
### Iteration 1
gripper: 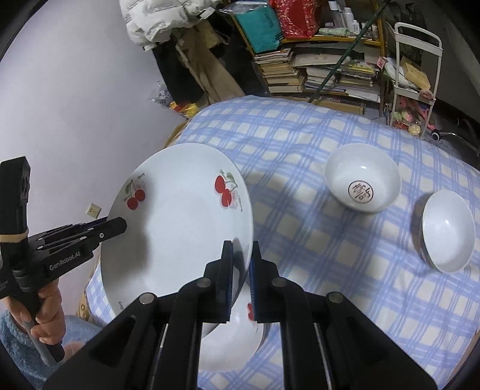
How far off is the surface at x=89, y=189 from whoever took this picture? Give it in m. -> 0.910 meters
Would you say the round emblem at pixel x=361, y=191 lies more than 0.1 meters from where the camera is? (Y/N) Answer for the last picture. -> Y

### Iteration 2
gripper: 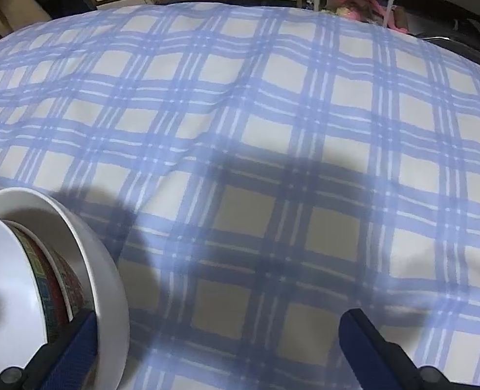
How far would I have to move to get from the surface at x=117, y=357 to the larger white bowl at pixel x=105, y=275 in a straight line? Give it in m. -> 0.038 meters
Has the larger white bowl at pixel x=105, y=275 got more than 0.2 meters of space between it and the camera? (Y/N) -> N
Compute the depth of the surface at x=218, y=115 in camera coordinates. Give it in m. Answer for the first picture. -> 0.479 meters
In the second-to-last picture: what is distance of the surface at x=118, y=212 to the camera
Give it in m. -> 0.187 meters
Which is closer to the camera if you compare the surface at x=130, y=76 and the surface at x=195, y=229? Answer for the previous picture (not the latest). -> The surface at x=195, y=229
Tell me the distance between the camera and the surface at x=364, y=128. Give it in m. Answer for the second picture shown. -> 0.185 meters
